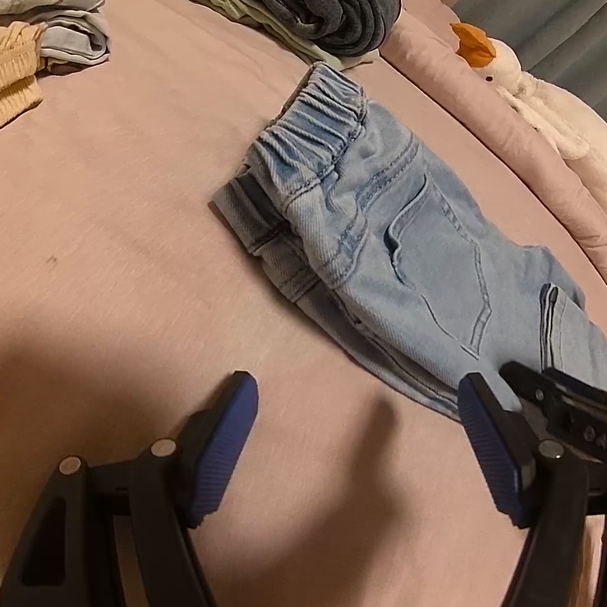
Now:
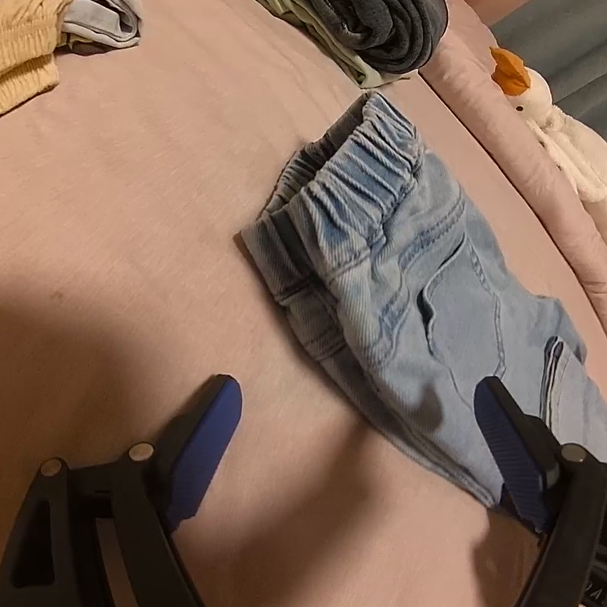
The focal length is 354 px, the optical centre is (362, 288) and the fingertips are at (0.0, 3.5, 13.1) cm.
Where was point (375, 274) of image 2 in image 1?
[330, 205]
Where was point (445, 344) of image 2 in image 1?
[421, 283]
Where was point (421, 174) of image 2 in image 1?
[368, 122]
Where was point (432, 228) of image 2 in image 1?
[386, 168]
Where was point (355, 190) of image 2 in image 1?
[304, 138]
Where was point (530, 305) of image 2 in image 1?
[516, 255]
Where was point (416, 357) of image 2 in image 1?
[381, 277]
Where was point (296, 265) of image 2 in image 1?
[264, 217]
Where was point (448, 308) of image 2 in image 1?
[420, 250]
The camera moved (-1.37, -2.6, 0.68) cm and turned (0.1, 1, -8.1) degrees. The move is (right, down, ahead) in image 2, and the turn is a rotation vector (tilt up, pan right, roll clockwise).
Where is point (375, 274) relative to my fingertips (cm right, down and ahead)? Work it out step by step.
Same point in image 1: (330, 205)
Lens distortion: small
Without the rotation = (330, 205) rotated by (-0.1, -1, 8.1) degrees = (336, 201)
Disparity in y = 201 - 274 = -73 px
Pixels from centre = 201 - 288 = -87 px
Depth = (focal length * move down - pixels from centre * move ahead) / disparity = (354 * (-2.6) - (-87) * 0.68) / (-73) = (-920.4 - (-59.16)) / (-73) = -861.24 / (-73) = 11.8 cm
Right of the camera = (x - centre x) * depth / focal length = (375 - 362) * 11.8 / 354 = 0.4 cm
Down from the camera = (y - centre y) * depth / focal length = (274 - 288) * 11.8 / 354 = -0.5 cm
From the fingertips = (right, down, depth) - fingertips = (0.4, -0.5, 11.8) - (0.0, 3.5, 13.1) = (0.4, -4.0, -1.3) cm
Between the fingers? no
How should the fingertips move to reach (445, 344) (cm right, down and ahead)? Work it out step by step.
Same point in image 1: (421, 283)
Lens distortion: small
Without the rotation = (421, 283) rotated by (-0.1, -1, 8.1) degrees = (415, 292)
Disparity in y = 292 - 344 = -52 px
Pixels from centre = 292 - 288 = 4 px
Depth = (focal length * move down - pixels from centre * move ahead) / disparity = (354 * (-2.6) - 4 * 0.68) / (-52) = (-920.4 - 2.72) / (-52) = -923.12 / (-52) = 17.8 cm
Right of the camera ≈ 4.3 cm
Down from the camera ≈ 2.9 cm
From the fingertips = (right, down, depth) - fingertips = (4.3, 2.9, 17.8) - (0.0, 3.5, 13.1) = (4.3, -0.6, 4.7) cm
Between the fingers? no
